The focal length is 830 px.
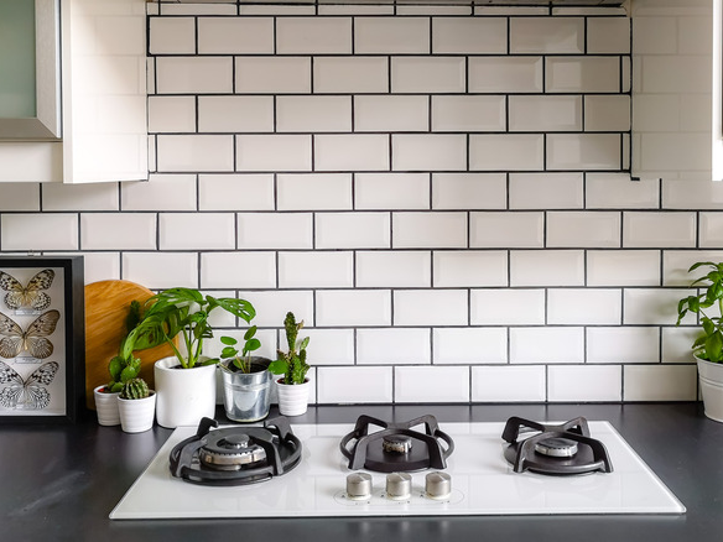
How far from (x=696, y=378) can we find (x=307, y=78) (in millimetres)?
1094

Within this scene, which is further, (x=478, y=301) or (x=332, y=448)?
(x=478, y=301)

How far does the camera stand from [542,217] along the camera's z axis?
1.82 meters

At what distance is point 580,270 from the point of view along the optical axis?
1.83 meters

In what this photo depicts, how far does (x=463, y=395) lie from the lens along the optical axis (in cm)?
186

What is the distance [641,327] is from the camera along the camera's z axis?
1.84m

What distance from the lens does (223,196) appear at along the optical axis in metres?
1.83

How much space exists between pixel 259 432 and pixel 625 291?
868 millimetres

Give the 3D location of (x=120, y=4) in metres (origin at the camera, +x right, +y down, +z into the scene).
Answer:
(-0.47, -0.52, 1.64)

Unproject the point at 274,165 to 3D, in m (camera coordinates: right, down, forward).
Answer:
(-0.19, -0.23, 1.82)

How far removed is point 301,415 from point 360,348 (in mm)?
197

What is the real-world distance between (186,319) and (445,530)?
79cm

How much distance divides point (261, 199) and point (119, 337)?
0.43m

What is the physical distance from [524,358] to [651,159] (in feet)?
1.68

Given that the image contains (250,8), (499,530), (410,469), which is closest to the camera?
(499,530)

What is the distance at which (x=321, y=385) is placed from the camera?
73.2 inches

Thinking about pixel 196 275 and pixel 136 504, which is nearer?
pixel 136 504

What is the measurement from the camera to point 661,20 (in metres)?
1.61

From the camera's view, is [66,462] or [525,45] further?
[525,45]

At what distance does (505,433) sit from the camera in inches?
62.2

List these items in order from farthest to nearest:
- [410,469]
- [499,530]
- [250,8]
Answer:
1. [250,8]
2. [410,469]
3. [499,530]

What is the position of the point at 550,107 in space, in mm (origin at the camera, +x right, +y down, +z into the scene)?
(413, -359, 1808)

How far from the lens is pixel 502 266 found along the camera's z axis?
183 cm
